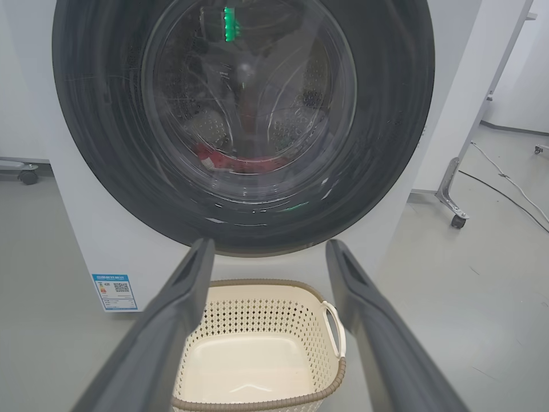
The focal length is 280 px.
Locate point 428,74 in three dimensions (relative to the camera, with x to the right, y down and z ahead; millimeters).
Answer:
(191, -164, 346)

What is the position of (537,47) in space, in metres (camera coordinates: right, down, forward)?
(2.219, -1.344, 2.268)

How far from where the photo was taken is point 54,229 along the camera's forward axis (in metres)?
0.799

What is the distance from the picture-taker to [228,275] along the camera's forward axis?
0.534m

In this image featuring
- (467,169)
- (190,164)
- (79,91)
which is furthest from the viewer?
(467,169)

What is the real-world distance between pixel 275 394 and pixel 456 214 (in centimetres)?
96.5

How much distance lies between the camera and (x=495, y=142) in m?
2.283

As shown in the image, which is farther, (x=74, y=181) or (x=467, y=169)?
(x=467, y=169)

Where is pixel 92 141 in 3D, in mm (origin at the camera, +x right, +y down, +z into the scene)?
(-231, -82, 353)

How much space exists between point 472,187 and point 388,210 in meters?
1.244

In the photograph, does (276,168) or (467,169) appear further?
(467,169)

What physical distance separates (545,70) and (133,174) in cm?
341.2

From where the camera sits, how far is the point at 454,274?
82.6 centimetres

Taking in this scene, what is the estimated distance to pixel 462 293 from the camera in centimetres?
76.1

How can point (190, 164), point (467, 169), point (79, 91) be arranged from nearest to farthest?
point (79, 91) < point (190, 164) < point (467, 169)

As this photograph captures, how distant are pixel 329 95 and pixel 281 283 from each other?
0.342 metres

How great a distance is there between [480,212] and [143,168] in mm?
1364

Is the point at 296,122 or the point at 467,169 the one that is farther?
the point at 467,169

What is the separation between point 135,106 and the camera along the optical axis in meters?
0.377

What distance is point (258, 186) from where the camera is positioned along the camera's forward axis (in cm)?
46.8

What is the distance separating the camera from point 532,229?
3.673ft

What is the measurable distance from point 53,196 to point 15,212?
124 millimetres

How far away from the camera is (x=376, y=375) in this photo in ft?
0.192
